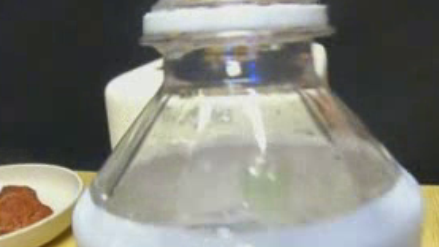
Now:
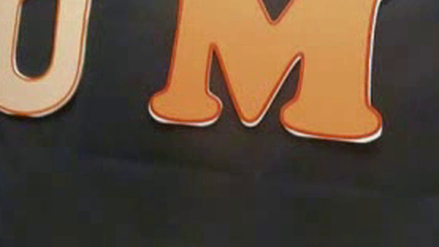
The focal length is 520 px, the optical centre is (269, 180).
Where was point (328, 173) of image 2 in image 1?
out of view
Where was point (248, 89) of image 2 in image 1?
out of view
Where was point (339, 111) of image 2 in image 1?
out of view
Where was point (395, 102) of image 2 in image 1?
out of view
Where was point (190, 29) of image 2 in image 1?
out of view
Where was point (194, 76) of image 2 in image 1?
out of view
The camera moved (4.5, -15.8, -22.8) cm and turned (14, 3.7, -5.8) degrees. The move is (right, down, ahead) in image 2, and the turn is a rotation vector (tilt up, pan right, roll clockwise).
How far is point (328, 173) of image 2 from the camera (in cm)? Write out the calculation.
In image 1: out of view, so can't triangulate
Estimated depth ≈ 66.8 cm
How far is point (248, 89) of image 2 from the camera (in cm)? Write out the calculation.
In image 1: out of view, so can't triangulate
Estimated depth ≈ 67.4 cm
